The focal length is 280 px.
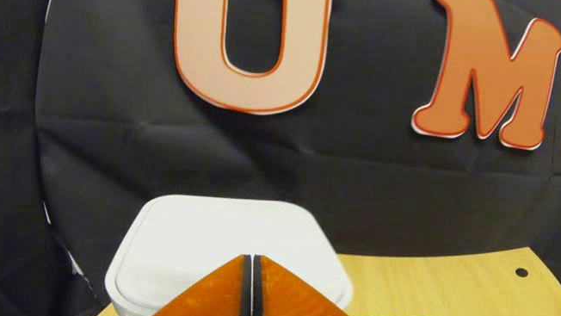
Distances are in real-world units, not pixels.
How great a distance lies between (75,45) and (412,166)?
2.500ft

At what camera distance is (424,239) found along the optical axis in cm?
60.3

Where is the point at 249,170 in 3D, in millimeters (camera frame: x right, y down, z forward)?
(-65, 31, 569)

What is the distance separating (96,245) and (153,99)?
1.582ft

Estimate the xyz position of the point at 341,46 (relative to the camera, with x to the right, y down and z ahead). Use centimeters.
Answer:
(10.5, -20.7, 41.5)

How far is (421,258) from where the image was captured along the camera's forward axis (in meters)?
0.659

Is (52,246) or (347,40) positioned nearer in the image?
(347,40)

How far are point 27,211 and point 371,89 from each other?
2.600 ft

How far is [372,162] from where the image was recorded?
51.0 centimetres

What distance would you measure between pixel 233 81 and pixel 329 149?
0.229 metres

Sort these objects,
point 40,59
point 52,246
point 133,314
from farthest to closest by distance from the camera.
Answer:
point 52,246, point 40,59, point 133,314

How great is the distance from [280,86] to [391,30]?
0.748ft

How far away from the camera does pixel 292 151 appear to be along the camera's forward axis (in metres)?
0.527

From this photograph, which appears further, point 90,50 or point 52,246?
point 52,246

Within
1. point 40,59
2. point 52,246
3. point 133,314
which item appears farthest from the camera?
point 52,246

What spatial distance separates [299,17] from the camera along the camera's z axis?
398 millimetres

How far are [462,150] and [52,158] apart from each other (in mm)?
902

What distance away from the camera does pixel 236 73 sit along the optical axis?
1.561 ft

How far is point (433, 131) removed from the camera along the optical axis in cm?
45.7

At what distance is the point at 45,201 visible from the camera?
0.496 metres

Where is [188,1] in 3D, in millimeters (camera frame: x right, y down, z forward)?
(-171, -339, 427)

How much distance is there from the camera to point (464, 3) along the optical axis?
33.6 cm

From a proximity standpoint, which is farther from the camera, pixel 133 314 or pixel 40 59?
pixel 40 59
